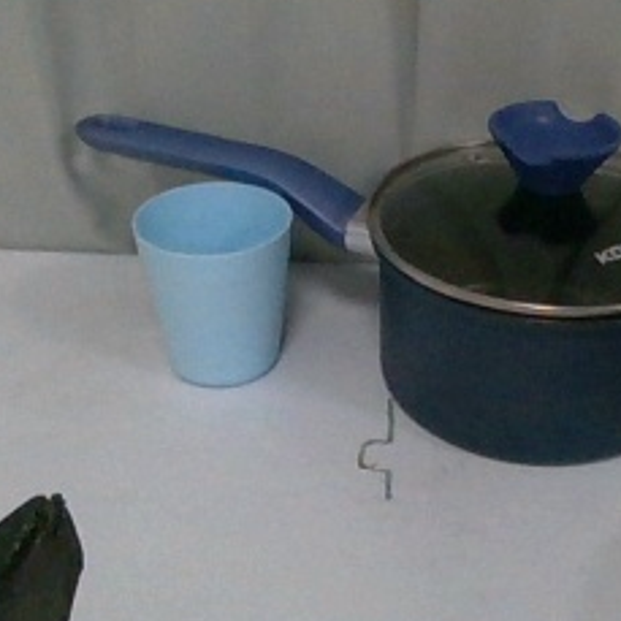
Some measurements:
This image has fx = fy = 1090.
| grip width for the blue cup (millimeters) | 65 |
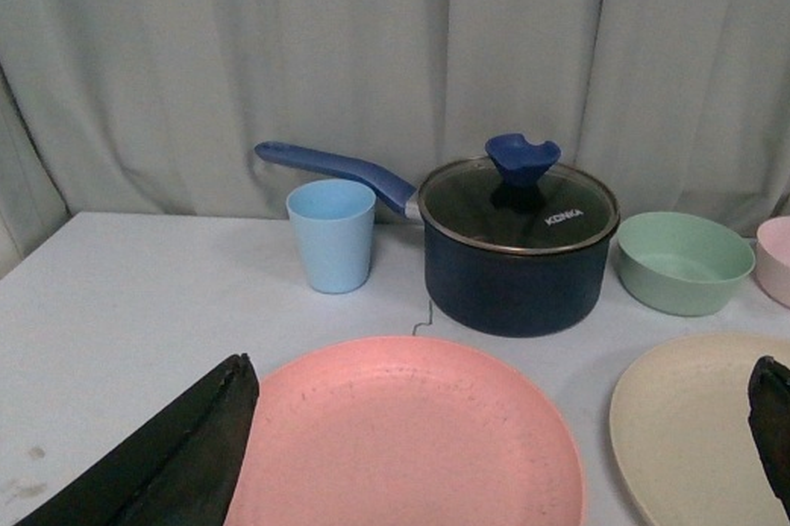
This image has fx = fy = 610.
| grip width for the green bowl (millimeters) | 118 |
